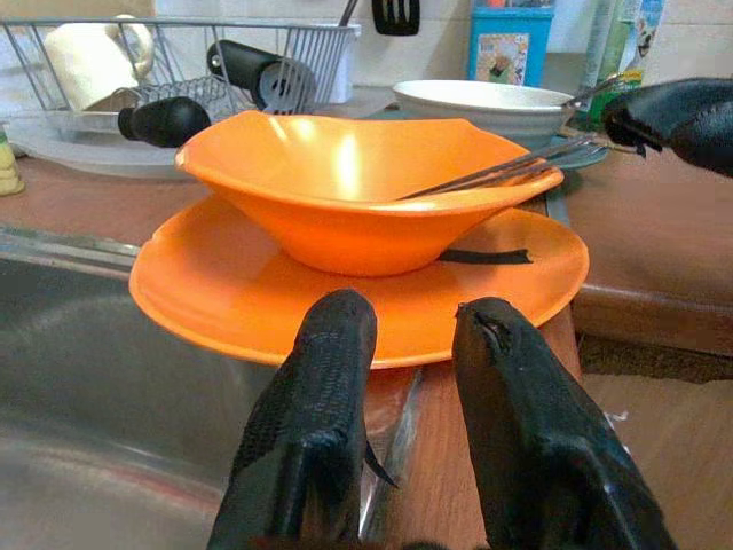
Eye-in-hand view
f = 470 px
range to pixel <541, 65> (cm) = 60
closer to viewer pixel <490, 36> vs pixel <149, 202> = pixel <149, 202>
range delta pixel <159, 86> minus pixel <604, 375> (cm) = 19
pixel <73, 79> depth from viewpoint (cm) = 45
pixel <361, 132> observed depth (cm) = 31
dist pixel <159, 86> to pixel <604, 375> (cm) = 51
